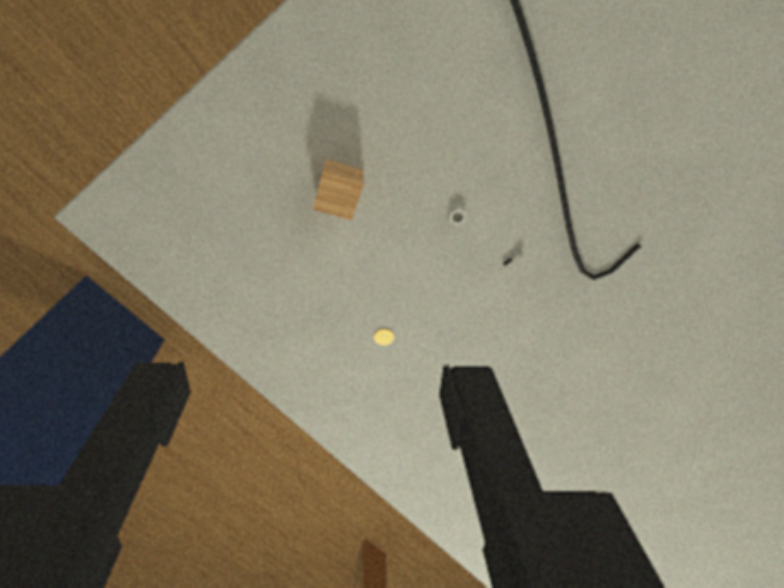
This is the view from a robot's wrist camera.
| the spot at (528, 363) fingertip range | 44.9 cm |
| depth reading for the coin | 49.0 cm |
| lens-to-block distance | 36.4 cm |
| range to the nut from gripper tips | 31.3 cm |
